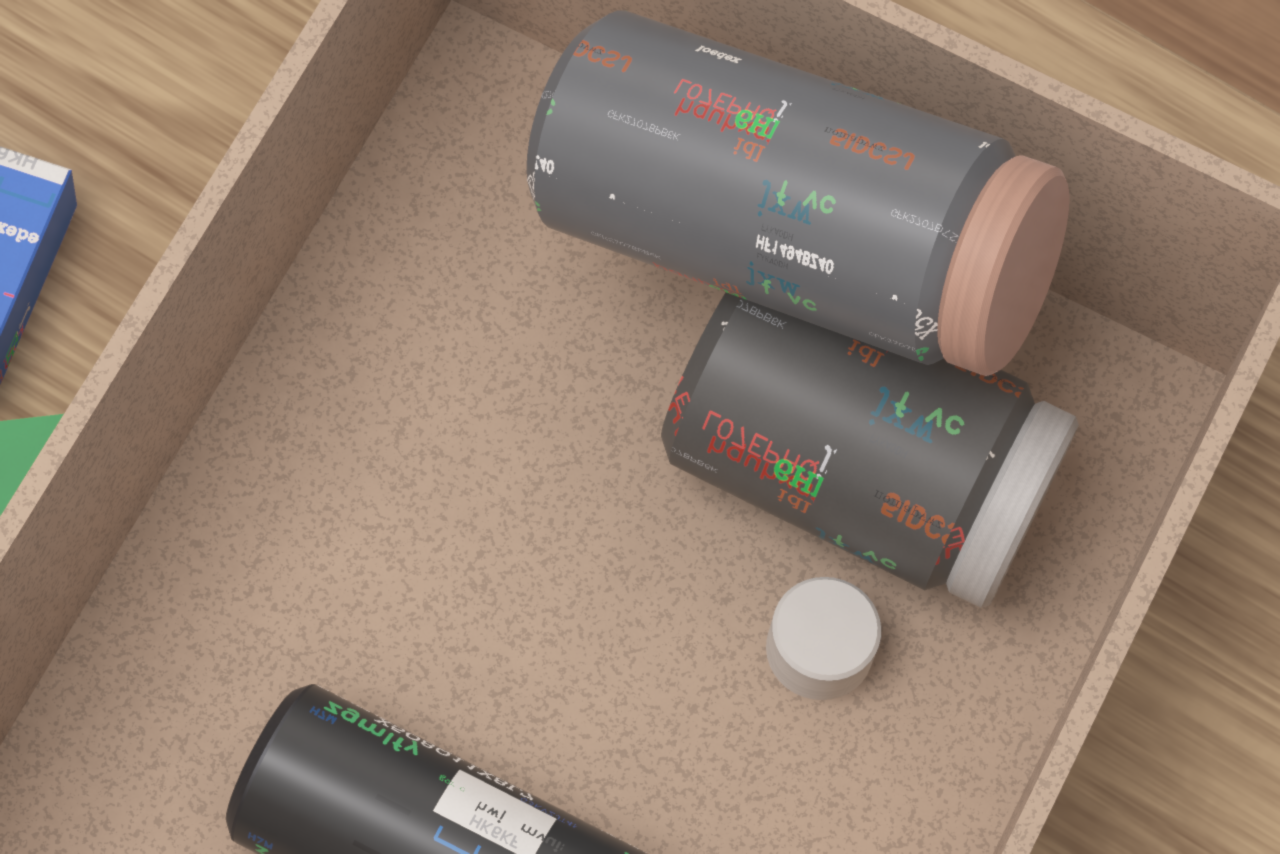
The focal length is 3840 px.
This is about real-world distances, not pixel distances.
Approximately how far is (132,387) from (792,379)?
0.654 ft

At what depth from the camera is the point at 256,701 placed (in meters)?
1.189

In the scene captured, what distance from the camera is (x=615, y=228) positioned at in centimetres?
115.1

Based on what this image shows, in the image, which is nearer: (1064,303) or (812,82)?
(812,82)

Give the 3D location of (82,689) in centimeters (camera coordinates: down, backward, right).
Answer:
(8.1, -118.7, -17.2)

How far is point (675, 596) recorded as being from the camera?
121.2 centimetres

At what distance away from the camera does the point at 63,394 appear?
1.227 m

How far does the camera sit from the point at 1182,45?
230.8 centimetres

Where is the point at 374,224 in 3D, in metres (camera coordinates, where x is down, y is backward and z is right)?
(-0.066, -1.253, -0.087)

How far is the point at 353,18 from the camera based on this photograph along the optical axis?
117.0 cm

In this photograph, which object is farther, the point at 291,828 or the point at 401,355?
the point at 401,355

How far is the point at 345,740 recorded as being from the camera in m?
1.133

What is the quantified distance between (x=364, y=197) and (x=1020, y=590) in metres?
0.249

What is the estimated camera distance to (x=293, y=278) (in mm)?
1244

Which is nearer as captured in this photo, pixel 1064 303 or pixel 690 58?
pixel 690 58

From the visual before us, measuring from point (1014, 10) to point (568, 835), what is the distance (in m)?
0.347

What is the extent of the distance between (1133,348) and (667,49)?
0.677 feet

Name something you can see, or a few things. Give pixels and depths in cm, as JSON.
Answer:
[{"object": "cylinder", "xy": [823, 638], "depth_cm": 118.6}]
